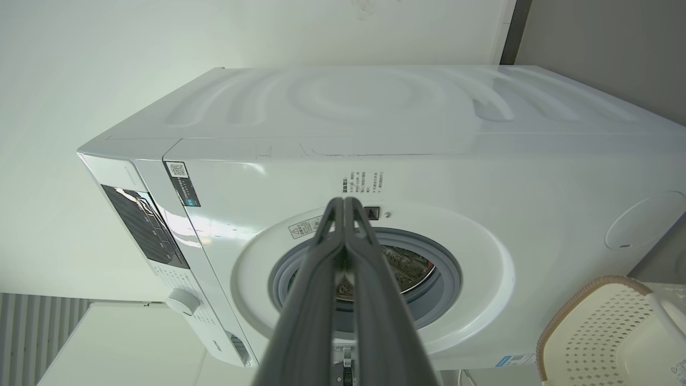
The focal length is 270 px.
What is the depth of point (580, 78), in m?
0.561
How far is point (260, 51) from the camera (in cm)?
81.0
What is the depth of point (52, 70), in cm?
84.1
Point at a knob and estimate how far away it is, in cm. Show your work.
Pixel: (182, 302)
Endpoints: (169, 295), (196, 309)
Apparent size = √((196 − 169)² + (309 − 295)²) = 30 px
Physical size ≈ 5.3 cm
Depth = focal length × physical size ÷ apparent size = 270 × 5.3 ÷ 30 = 47.7 cm
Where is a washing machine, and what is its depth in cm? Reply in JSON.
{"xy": [513, 173], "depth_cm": 31.2}
